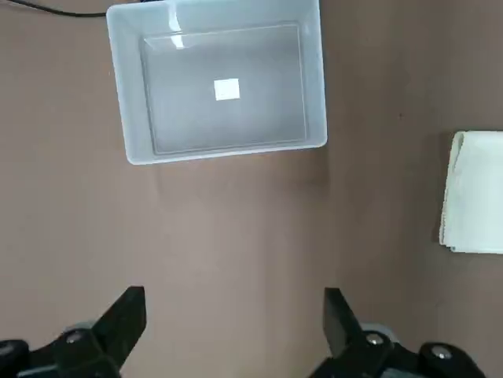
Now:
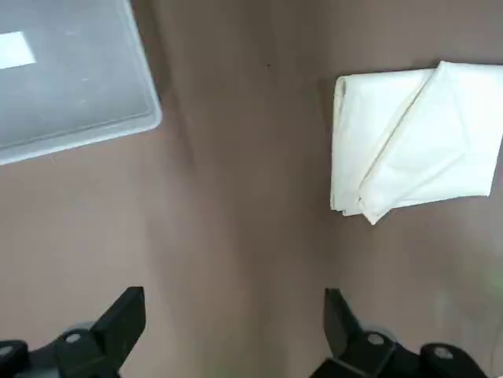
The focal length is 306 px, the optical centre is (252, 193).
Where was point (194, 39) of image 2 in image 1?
[347, 93]
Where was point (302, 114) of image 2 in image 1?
[422, 158]
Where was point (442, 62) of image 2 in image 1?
out of view
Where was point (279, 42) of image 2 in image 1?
[410, 101]
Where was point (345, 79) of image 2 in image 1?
[463, 133]
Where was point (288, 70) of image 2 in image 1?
[414, 122]
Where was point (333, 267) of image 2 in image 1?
[431, 300]
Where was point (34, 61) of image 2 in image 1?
[239, 97]
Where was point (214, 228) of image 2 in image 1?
[332, 239]
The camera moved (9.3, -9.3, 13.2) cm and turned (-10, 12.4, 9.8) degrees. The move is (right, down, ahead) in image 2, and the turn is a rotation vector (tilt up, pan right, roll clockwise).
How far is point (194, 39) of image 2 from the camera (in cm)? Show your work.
Same point in image 1: (347, 93)
Lens distortion: small
Without the rotation = (347, 93) rotated by (10, -12.4, -9.8) degrees = (259, 25)
Disparity in x = 259 - 194 = 65 px
Pixels from centre = 259 - 252 = 7 px
Depth = (focal length * move right - pixels from centre * move ahead) / disparity = (306 * 9.3 - 7 * 13.2) / 65 = (2845.8 - 92.4) / 65 = 2753.4 / 65 = 42.4 cm
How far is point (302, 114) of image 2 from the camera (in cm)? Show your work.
Same point in image 1: (422, 158)
Lens distortion: small
Without the rotation = (422, 158) rotated by (10, -12.4, -9.8) degrees = (337, 86)
Disparity in x = 337 - 302 = 35 px
Pixels from centre = 337 - 252 = 85 px
Depth = (focal length * move right - pixels from centre * move ahead) / disparity = (306 * 9.3 - 85 * 13.2) / 35 = (2845.8 - 1122) / 35 = 1723.8 / 35 = 49.3 cm
